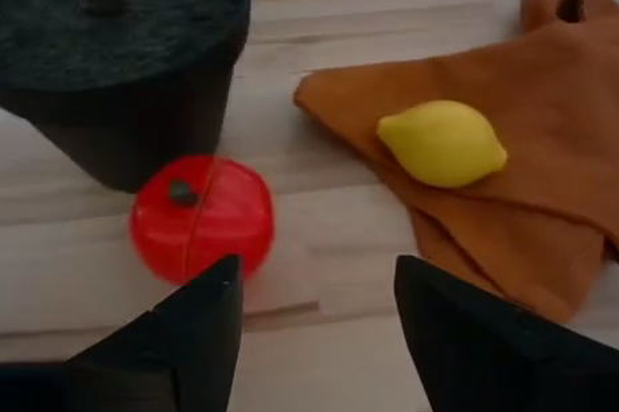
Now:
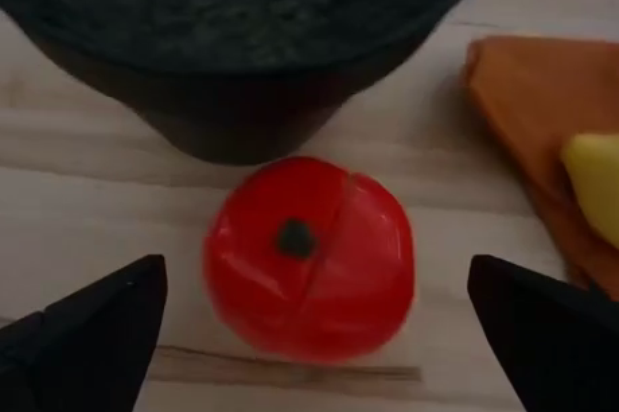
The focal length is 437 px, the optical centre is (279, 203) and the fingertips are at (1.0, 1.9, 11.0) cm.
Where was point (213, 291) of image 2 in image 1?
[147, 262]
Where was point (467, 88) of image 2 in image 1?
[297, 102]
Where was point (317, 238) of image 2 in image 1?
[201, 195]
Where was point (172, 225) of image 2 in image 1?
[117, 240]
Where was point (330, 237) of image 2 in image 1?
[209, 193]
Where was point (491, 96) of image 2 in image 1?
[316, 105]
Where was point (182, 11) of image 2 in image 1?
[86, 74]
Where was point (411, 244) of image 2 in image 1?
[268, 193]
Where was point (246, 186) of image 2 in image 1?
[154, 182]
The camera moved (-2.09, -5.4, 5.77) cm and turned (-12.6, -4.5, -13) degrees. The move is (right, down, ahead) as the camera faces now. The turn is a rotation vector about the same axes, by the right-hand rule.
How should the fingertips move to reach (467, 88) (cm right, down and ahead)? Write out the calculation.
In image 1: (297, 102)
Lens distortion: small
With the camera's turn undone = (297, 102) rotated by (12.6, 4.5, 13) degrees = (370, 5)
Shift in x = 370 - 467 = -97 px
Pixels from centre = 370 - 279 = 91 px
Depth = (focal length * move right - pixels from centre * move ahead) / shift = (437 * (-2.09) - 91 * 5.77) / (-97) = (-913.33 - 525.07) / (-97) = -1438.4 / (-97) = 14.8 cm
Right of the camera = (x - centre x) * depth / focal length = (467 - 279) * 14.8 / 437 = 6.4 cm
Down from the camera = (y - centre y) * depth / focal length = (88 - 203) * 14.8 / 437 = -3.9 cm
From the fingertips = (right, down, depth) - fingertips = (6.4, -3.9, 14.8) - (1.0, 1.9, 11.0) = (5.4, -5.8, 3.8) cm
Between the fingers? no
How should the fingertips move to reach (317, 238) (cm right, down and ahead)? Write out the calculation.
In image 1: (201, 195)
Lens distortion: small
With the camera's turn undone = (201, 195) rotated by (12.6, 4.5, 13) degrees = (249, 84)
Shift in y = 84 - 238 = -154 px
Pixels from centre = 84 - 203 = -119 px
Depth = (focal length * move down - pixels from centre * move ahead) / shift = (437 * (-5.4) - (-119) * 5.77) / (-154) = (-2359.8 - (-686.63)) / (-154) = -1673.17 / (-154) = 10.9 cm
Right of the camera = (x - centre x) * depth / focal length = (317 - 279) * 10.9 / 437 = 0.9 cm
Down from the camera = (y - centre y) * depth / focal length = (238 - 203) * 10.9 / 437 = 0.9 cm
From the fingertips = (right, down, depth) - fingertips = (0.9, 0.9, 10.9) - (1.0, 1.9, 11.0) = (-0.1, -1.0, -0.1) cm
Between the fingers? maybe
